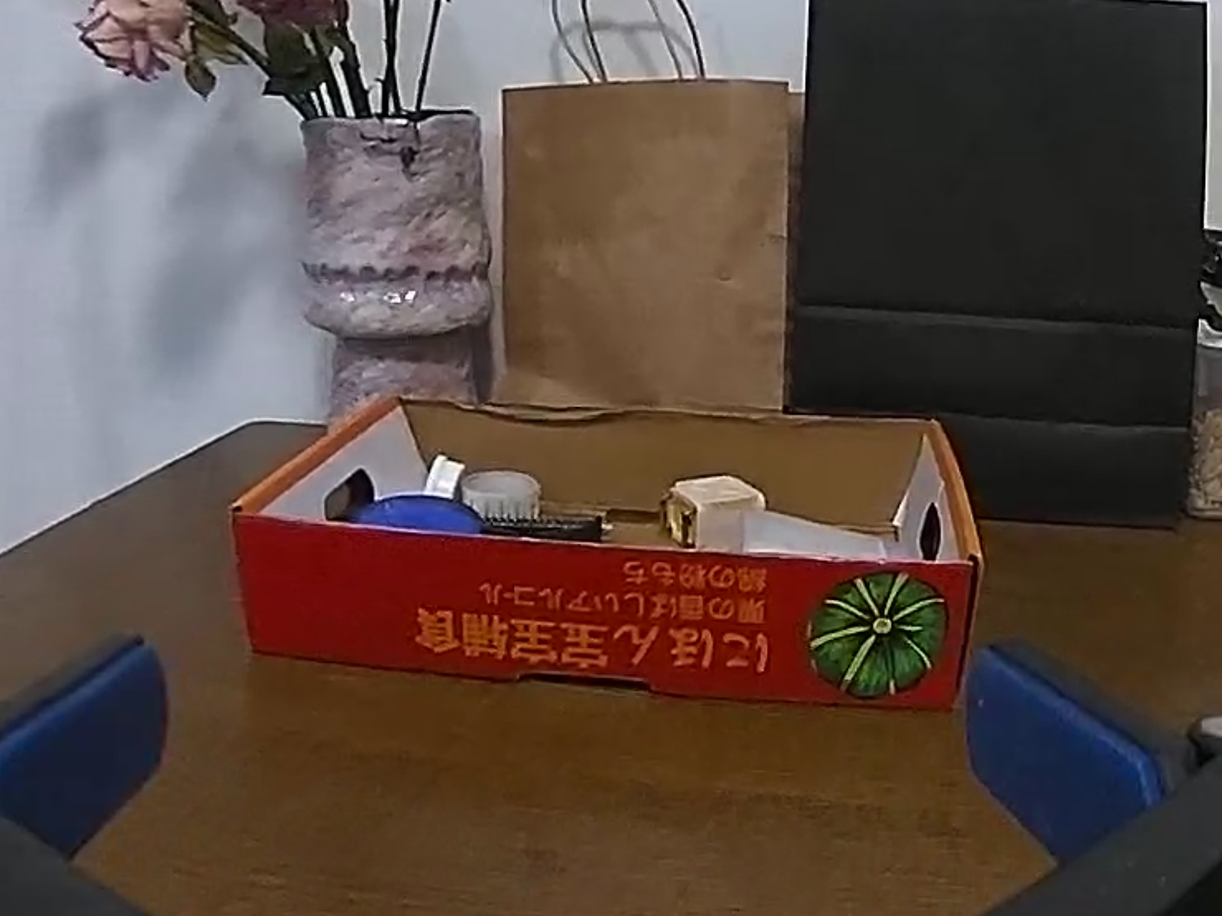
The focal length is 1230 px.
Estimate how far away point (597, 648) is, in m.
0.516
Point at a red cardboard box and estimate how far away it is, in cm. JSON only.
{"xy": [875, 629], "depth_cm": 49.0}
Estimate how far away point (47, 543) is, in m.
0.683
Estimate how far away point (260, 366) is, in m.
0.990
